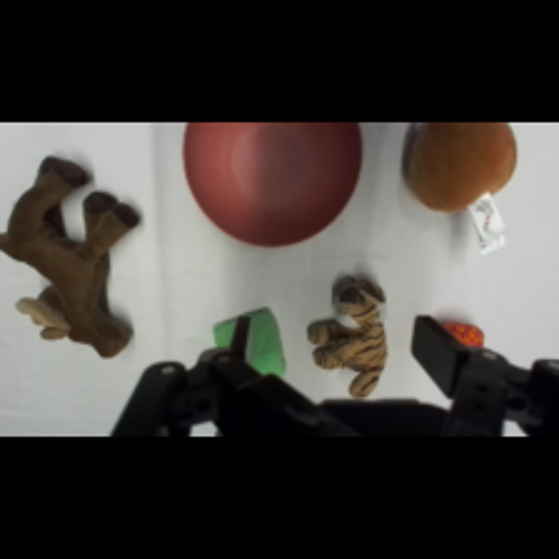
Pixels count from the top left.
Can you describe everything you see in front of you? I see a white surface with a red bowl at the top and a round orange-brown object with a white tag to its right. A dark brown stuffed animal lies on the left, and a small tiger-striped plush sits near the bottom. There is also a green object and a small red and orange patterned one, each partly hidden by my gripper.
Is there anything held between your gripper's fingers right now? No, it doesn't appear to be holding anything.
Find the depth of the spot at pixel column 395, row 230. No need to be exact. 38 centimetres.
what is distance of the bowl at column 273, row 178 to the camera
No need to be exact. 35 centimetres.
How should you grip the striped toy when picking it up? Gently, around its soft body.
